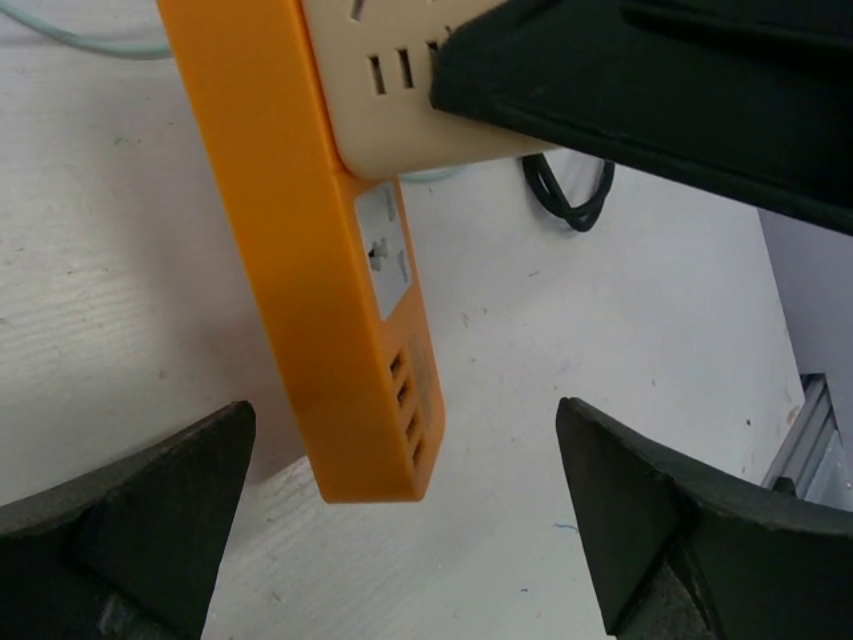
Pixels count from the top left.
Input: How far forward must the end effector still travel before its fingertips come level with the orange socket strip @ (321, 232)? Answer in millimetres. Format: JSON
Output: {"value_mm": 14}
Input: For alignment with the orange socket strip @ (321, 232), what lateral step should the arm take? Answer in millimetres. Format: JSON Count right as positive.
Output: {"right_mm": -18}
